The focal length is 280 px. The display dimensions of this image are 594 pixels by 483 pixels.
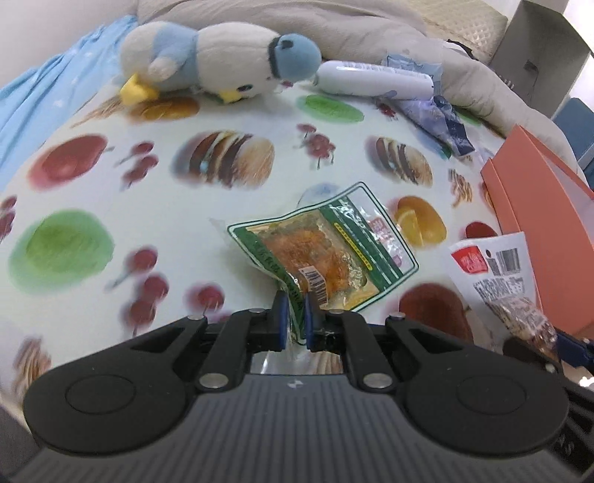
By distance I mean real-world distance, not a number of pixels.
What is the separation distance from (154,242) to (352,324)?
16.5 cm

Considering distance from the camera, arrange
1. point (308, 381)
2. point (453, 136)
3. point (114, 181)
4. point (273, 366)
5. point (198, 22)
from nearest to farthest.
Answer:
1. point (308, 381)
2. point (273, 366)
3. point (114, 181)
4. point (453, 136)
5. point (198, 22)

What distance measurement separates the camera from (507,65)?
4.222 ft

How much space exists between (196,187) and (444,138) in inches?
15.60

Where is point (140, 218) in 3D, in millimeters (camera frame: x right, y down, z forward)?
(-130, -12, 204)

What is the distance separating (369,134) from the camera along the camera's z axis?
36.8cm

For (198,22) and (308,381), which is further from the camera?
(198,22)

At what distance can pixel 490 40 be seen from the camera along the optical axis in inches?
47.12

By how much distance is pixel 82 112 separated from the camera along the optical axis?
0.896 feet

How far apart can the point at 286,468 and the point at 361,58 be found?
64.7 centimetres

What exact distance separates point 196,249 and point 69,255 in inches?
4.31

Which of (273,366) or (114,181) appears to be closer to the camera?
(273,366)

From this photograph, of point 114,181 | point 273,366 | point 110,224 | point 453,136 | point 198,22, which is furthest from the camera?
point 198,22

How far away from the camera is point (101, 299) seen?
15.2 centimetres

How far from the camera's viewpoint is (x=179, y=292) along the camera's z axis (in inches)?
6.89

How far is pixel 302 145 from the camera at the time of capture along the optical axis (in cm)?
31.2

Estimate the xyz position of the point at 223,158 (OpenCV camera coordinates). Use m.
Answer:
(-0.075, -0.077, 0.272)

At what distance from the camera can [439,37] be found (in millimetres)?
1294

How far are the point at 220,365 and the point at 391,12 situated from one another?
88.0 cm

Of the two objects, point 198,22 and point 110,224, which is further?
point 198,22

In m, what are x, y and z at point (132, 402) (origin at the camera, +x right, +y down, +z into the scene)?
(-0.037, 0.038, 0.045)

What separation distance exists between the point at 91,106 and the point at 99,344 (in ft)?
1.109

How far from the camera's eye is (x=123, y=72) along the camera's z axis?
0.870 ft
